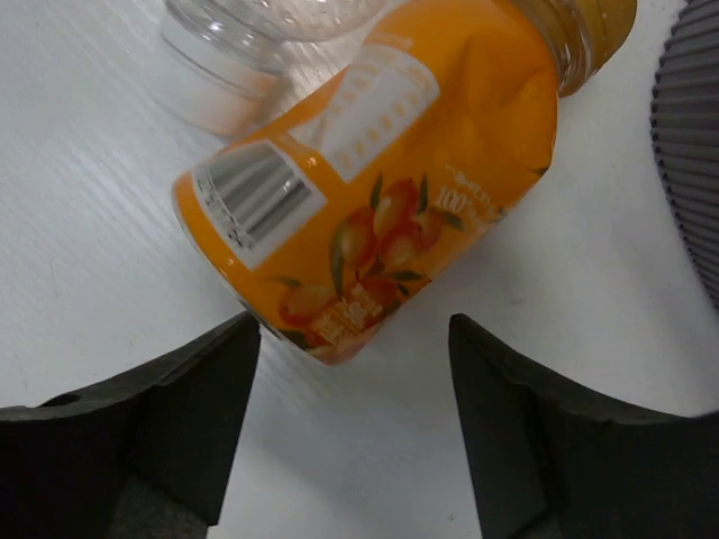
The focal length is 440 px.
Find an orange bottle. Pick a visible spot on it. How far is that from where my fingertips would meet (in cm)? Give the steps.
Where the fingertips would meet: at (352, 323), depth ≈ 14.9 cm
Orange bottle: at (328, 216), depth ≈ 8.4 cm
Forward = object depth − fingertip depth = 8.4 − 14.9 = -6.5 cm
Right of the fingertips ≈ -0.2 cm
Down from the fingertips ≈ -2.9 cm
Distance = √(forward² + right² + down²) = √((-6.5)² + (-0.2)² + (-2.9)²) = 7.1 cm
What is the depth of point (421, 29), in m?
0.089
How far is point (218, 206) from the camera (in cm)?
8.2
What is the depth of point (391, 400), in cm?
17.6
